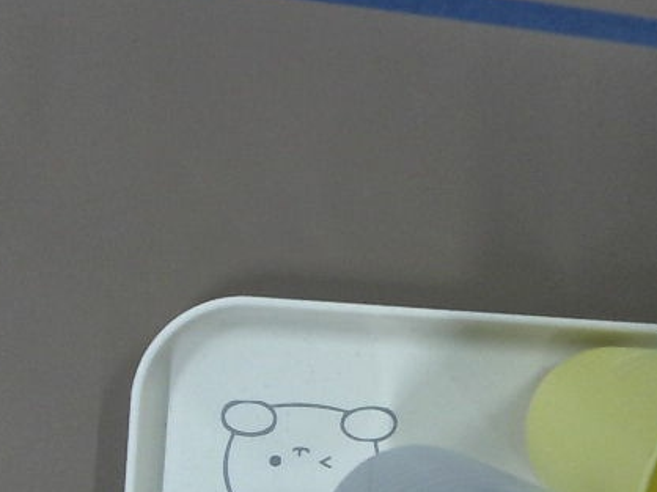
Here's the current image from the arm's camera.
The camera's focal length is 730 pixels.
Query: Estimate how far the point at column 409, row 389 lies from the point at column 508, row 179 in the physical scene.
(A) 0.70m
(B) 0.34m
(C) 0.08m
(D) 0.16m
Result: C
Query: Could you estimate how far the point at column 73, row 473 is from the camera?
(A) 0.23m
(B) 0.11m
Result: A
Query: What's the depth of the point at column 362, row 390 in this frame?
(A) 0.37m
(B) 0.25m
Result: B
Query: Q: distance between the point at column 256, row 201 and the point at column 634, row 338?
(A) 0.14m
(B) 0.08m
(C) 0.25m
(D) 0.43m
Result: A
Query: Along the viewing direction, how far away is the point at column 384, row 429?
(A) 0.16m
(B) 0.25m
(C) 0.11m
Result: B
